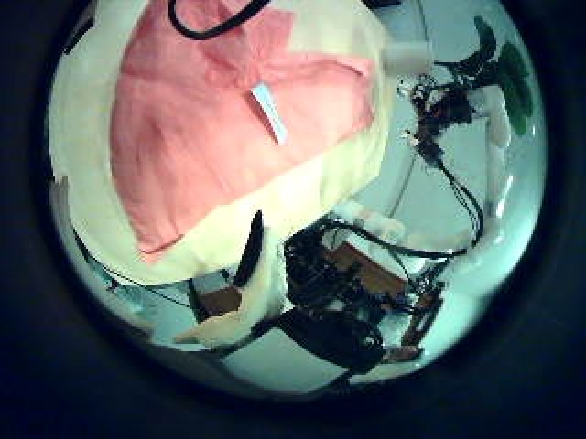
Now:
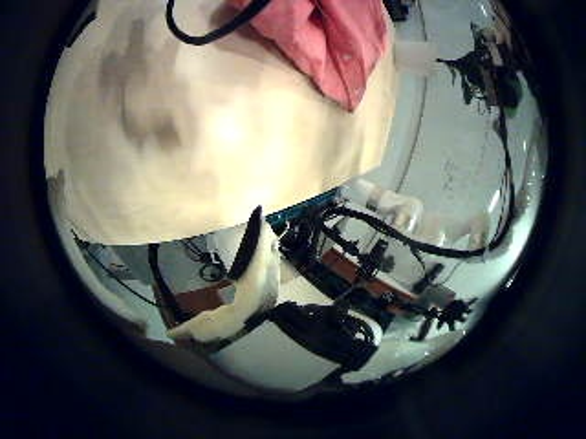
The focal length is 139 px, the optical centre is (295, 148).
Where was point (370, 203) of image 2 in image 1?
[357, 225]
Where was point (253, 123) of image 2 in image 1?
[232, 218]
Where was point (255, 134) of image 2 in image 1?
[235, 222]
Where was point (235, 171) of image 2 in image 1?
[230, 240]
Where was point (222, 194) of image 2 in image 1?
[226, 251]
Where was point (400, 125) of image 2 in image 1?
[403, 123]
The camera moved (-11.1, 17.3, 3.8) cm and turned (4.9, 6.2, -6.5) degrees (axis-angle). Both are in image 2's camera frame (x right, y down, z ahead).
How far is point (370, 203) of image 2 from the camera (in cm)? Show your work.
Same point in image 1: (357, 225)
Lens distortion: too large to triangulate
Depth by eye ≈ 43.6 cm
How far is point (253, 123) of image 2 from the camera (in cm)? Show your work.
Same point in image 1: (232, 218)
Lens distortion: too large to triangulate
Depth by eye ≈ 17.3 cm
